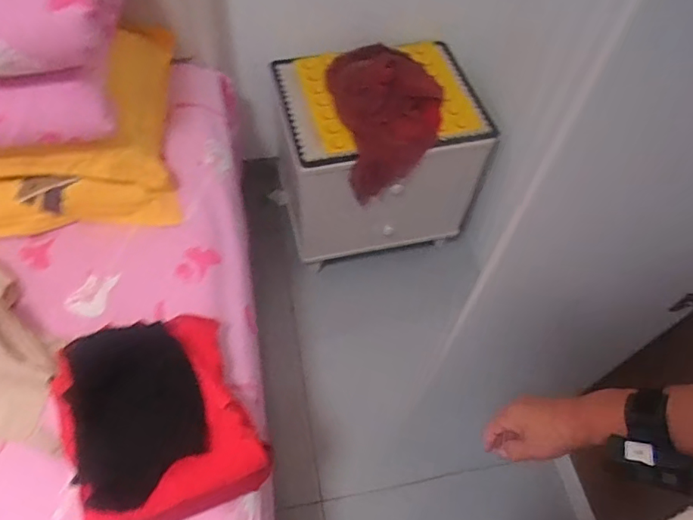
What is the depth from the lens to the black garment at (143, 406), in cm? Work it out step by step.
Edges: (107, 328), (142, 505)
True span across the view ≈ 26.0 cm
Apparent span = √((142 - 107)² + (505 - 328)²) = 180 px
Focal length ≈ 510 px
Depth = focal length · true span / apparent span = 510 · 26.0 / 180 = 73.7 cm
